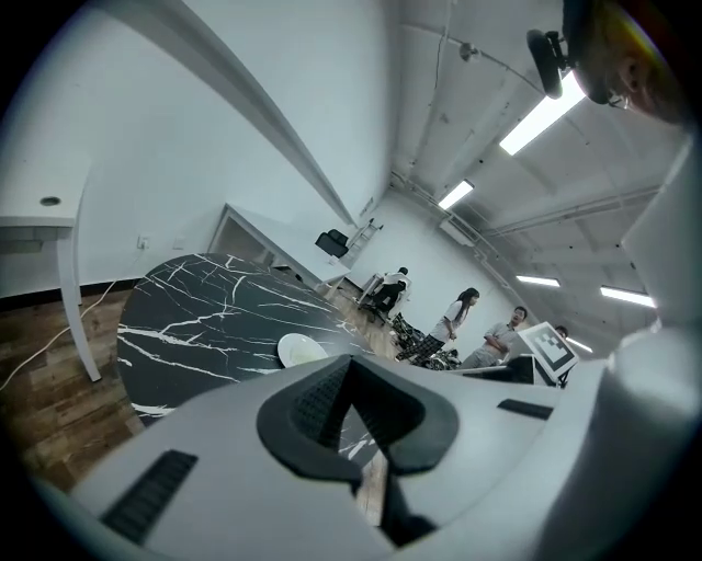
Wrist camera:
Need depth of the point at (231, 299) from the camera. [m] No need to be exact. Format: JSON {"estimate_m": 0.41}
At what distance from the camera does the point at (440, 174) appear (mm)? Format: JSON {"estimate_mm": 2856}
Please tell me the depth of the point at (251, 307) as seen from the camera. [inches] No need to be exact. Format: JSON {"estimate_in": 17}
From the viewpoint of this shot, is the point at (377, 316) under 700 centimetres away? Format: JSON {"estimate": true}
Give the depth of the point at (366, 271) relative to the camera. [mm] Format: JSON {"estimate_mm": 4643}
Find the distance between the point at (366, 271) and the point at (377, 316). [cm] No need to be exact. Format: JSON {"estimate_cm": 154}
